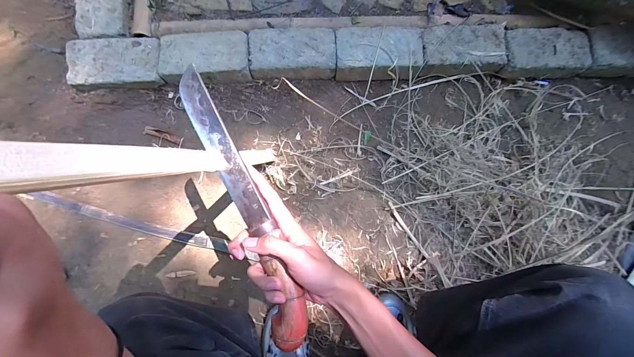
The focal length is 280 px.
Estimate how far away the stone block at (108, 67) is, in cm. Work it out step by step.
Edges: (67, 65), (158, 60)
Real span ≈ 22.1 cm
Span in pixels = √((158 − 67)² + (65 − 60)²) = 91 px
Depth = focal length × real span ÷ span in pixels = 280 × 22.1 ÷ 91 = 68.0 cm
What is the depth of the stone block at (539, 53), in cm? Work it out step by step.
Edges: (507, 52), (590, 52)
Real span ≈ 21.1 cm
Span in pixels = 590 − 507 = 83 px
Depth = focal length × real span ÷ span in pixels = 280 × 21.1 ÷ 83 = 71.2 cm
